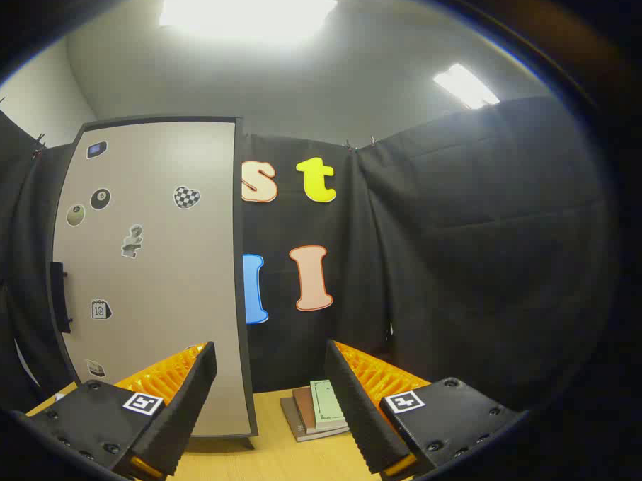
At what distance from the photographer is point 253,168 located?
1128mm

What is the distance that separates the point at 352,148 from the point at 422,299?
1.055m

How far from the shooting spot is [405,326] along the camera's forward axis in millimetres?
861

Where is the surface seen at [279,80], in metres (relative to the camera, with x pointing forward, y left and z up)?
(1.240, 0.203, 1.342)

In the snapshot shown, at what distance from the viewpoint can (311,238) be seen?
119.6cm

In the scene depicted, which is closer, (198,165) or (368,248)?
(198,165)

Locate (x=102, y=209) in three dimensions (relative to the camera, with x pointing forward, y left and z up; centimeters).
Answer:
(26.2, 39.1, 7.4)

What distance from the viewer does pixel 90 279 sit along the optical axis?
232mm

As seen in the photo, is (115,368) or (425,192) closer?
(115,368)

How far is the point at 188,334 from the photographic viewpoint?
31.1 centimetres

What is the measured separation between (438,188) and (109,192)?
1.087 metres

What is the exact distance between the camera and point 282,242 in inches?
45.10

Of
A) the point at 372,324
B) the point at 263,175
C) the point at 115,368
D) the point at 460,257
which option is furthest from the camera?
the point at 263,175

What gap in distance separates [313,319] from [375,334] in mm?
340

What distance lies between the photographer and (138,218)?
11.77 inches

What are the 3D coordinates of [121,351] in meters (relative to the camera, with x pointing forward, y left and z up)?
(0.237, 0.348, -0.234)

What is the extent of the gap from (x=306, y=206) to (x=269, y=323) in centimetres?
73.1

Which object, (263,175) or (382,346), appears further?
(263,175)

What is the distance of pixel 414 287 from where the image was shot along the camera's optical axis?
881 millimetres

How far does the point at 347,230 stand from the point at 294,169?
498mm

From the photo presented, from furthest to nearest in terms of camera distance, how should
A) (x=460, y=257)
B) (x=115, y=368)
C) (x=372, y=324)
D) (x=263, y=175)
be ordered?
(x=263, y=175), (x=372, y=324), (x=460, y=257), (x=115, y=368)

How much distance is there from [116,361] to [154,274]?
224 millimetres

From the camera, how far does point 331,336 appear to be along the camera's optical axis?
1.103 metres
